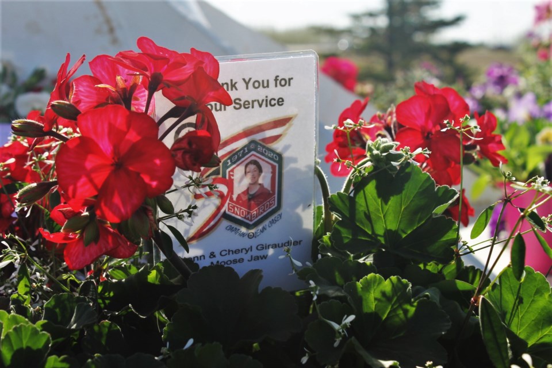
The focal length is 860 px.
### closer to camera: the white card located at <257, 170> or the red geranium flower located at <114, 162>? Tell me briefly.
Pretty sure it's the red geranium flower.

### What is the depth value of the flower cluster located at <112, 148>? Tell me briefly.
It's about 12.7 in away.

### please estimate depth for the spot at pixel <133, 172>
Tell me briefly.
About 12.6 in from the camera.

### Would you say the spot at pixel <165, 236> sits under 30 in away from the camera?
Yes

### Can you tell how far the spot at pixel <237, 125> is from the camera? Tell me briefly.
Roughly 15.6 in from the viewpoint.

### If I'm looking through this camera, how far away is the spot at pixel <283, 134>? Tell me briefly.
Roughly 15.9 in from the viewpoint.

